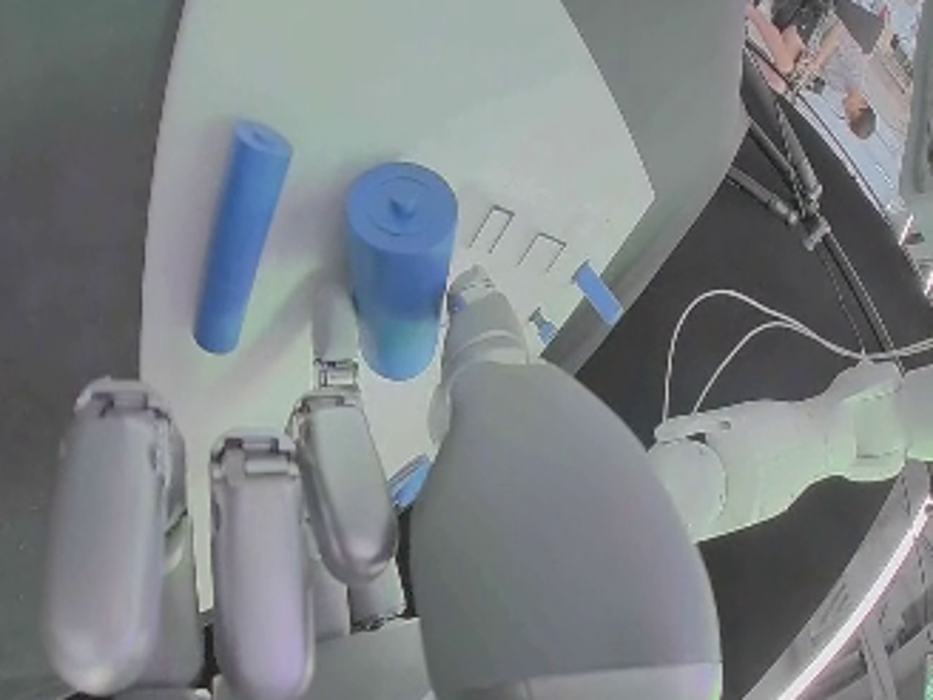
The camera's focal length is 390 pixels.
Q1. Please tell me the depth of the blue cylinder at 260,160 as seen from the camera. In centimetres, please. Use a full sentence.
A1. The camera is separated from the blue cylinder at 260,160 by 7.3 centimetres.

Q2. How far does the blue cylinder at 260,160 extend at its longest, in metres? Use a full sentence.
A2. Based on the photo, the length of the blue cylinder at 260,160 is estimated at 0.049 metres.

